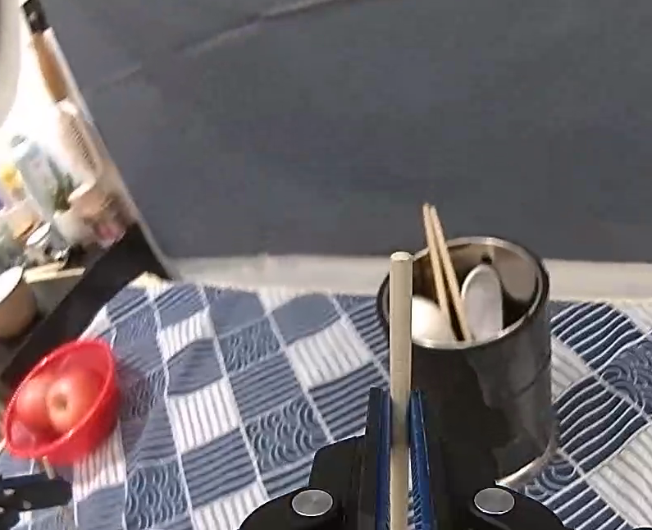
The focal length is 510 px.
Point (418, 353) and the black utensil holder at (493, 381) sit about 4.6 centimeters from each other.
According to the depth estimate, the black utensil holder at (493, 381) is 26.9 centimeters from the camera.
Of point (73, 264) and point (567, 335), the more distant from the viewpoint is point (73, 264).
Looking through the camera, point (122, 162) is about 72.9 centimeters away.
